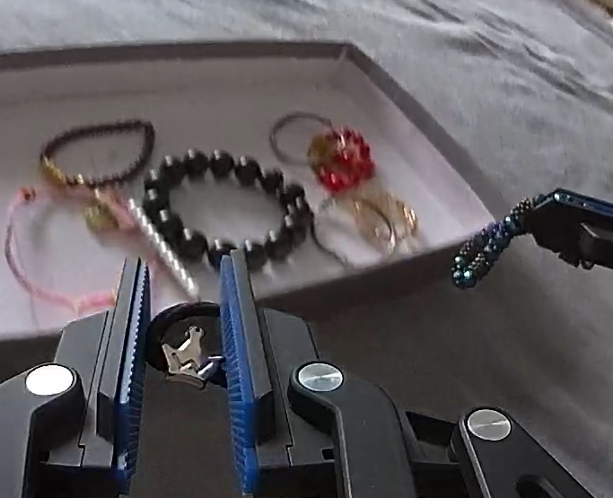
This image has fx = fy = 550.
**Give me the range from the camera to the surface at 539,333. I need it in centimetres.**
I'd say 30.1 centimetres.

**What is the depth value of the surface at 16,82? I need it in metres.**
Its depth is about 0.281 metres.

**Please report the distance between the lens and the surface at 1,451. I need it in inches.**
The camera is 2.4 inches from the surface at 1,451.

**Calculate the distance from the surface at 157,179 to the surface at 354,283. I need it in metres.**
0.112 metres

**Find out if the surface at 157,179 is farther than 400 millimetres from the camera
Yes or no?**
no

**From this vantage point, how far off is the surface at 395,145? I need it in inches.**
Estimated at 14.9 inches.

